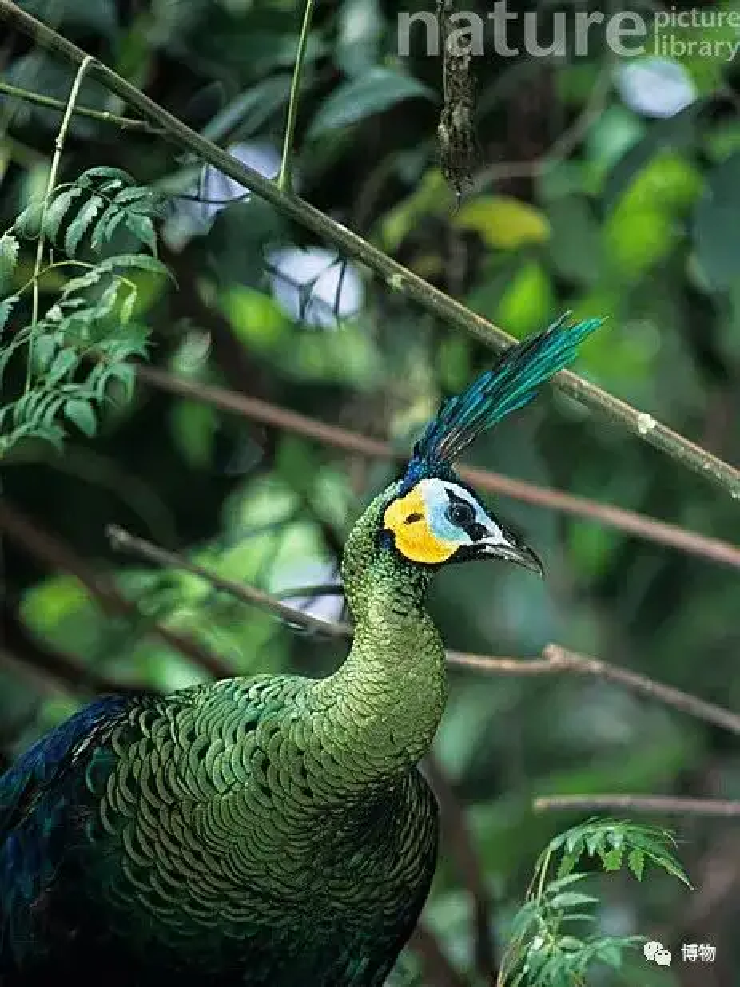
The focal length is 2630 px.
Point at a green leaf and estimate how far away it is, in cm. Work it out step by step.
Pixel: (366, 99)
Endpoints: (309, 128), (416, 79)
Size in pixels = √((416 - 309)² + (128 - 79)²) = 118 px
Real size ≈ 11.0 cm
Depth = focal length · real size / size in pixels = 2630 · 11.0 / 118 = 245.2 cm
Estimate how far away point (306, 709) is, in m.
2.063
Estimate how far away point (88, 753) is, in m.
2.223
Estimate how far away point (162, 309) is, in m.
3.051
